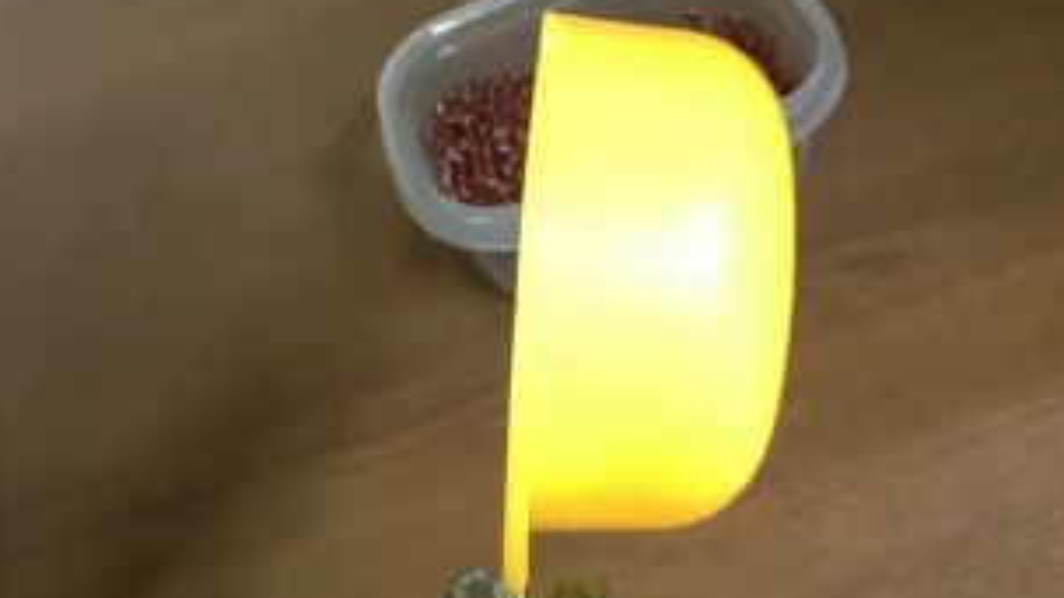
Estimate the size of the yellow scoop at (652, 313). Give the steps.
Real span ≈ 4.6 cm
Edges: (638, 527), (673, 28)
Span in the image = √((673 - 638)² + (527 - 28)²) = 500 px
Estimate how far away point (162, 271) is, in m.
0.491
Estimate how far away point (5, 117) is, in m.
0.584
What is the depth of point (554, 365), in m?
0.094
